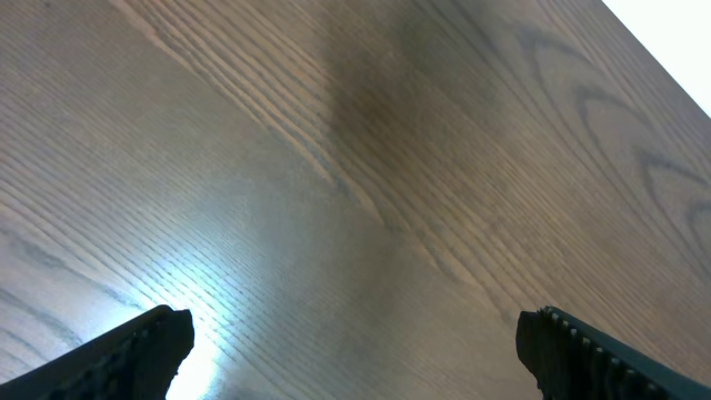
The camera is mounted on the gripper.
What distance separates the surface at column 56, row 223 from the camera? Roughly is fine.
Approximately 12 inches
In three-dimensional space, how far apart are the surface at column 98, row 215 and the surface at column 684, row 360? Roughly is fine.
Approximately 26 inches
What's the camera's distance to the surface at column 684, row 360? Roughly is fine.
Approximately 17 inches
Which is at less depth: the surface at column 57, row 178 or the surface at column 688, row 239?
The surface at column 57, row 178
Work out how far the surface at column 57, row 178 is from the surface at column 684, row 73. Roughly is fine.
Approximately 25 inches
Tell me how far into the scene the surface at column 560, row 363 sits, measured from the camera. Roughly is fine.
Approximately 3 inches
Please report the distance between the lens and the surface at column 684, row 73. Roughly is fine.
Approximately 16 inches
What distance is the surface at column 98, row 215 from the camera at? Roughly is fine.
Approximately 12 inches
